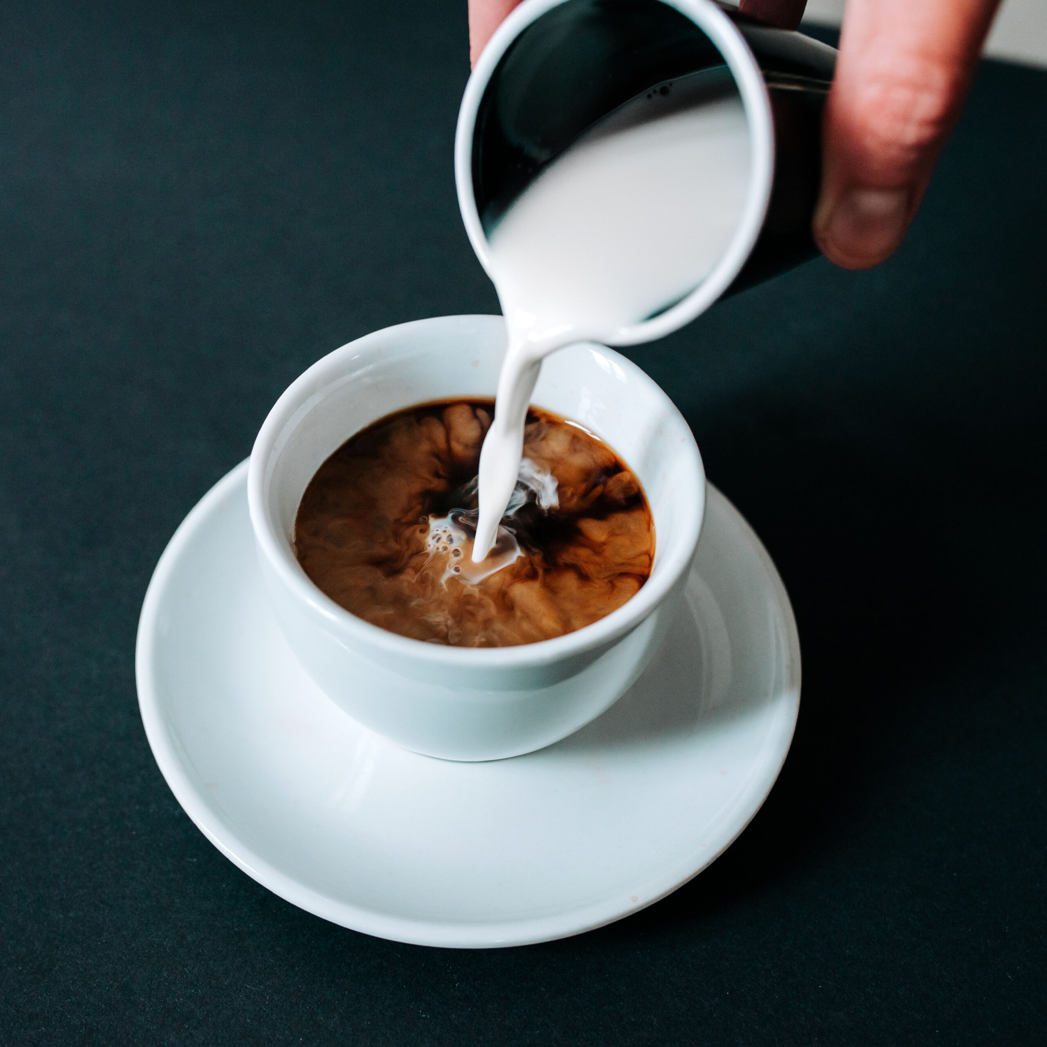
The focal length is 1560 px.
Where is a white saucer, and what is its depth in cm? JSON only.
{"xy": [461, 812], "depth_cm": 32.8}
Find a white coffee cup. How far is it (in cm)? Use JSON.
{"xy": [445, 674], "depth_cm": 29.4}
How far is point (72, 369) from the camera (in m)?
0.43
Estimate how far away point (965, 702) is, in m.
0.38
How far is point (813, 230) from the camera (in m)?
0.30
